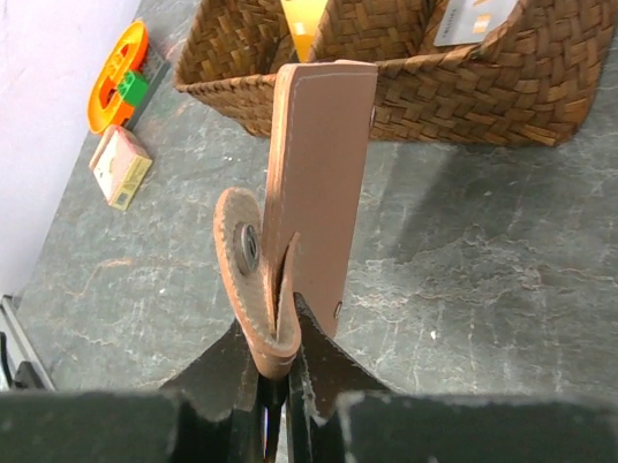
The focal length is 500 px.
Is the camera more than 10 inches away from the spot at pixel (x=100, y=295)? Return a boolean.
True

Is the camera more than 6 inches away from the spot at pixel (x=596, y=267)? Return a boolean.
True

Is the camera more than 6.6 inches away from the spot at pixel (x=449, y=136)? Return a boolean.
True

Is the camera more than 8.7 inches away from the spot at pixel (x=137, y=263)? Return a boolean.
True

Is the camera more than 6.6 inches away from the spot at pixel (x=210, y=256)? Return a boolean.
True

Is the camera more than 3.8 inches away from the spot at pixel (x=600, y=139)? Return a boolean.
True

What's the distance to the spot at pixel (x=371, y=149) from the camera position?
12.5 inches

